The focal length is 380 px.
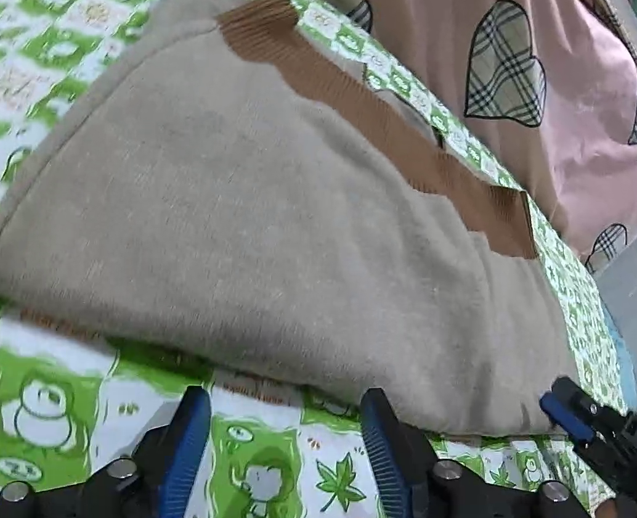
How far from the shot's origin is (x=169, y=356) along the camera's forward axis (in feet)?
0.42

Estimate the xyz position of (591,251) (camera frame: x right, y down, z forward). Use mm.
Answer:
(684, -38, 771)

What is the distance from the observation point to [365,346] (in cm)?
16.2

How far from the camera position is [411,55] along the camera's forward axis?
47.4 centimetres

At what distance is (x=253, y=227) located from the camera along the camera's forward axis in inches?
6.00

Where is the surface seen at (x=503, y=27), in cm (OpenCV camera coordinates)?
(26.9, -33.6, 42.5)

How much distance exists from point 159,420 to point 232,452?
0.03 m

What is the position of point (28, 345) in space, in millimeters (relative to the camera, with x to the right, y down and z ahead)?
(-94, 26, 95)

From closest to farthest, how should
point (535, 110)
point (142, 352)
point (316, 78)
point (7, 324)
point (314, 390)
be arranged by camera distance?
1. point (7, 324)
2. point (142, 352)
3. point (314, 390)
4. point (316, 78)
5. point (535, 110)

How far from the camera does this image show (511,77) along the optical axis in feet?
1.59

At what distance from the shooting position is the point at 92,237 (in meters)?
0.11

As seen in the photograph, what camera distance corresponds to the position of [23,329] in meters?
0.10

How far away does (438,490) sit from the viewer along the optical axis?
0.07 metres

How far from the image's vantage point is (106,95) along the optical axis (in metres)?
0.14

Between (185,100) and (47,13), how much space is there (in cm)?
14.5

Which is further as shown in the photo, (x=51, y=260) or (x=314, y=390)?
(x=314, y=390)

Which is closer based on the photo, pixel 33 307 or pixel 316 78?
pixel 33 307

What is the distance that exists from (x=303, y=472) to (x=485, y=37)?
0.57 metres

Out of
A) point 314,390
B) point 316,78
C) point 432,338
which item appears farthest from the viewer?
point 316,78

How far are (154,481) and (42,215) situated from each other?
0.10 meters

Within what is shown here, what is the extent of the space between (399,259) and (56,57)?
0.763 feet

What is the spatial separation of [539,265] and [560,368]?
128mm

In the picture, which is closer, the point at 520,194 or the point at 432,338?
the point at 432,338
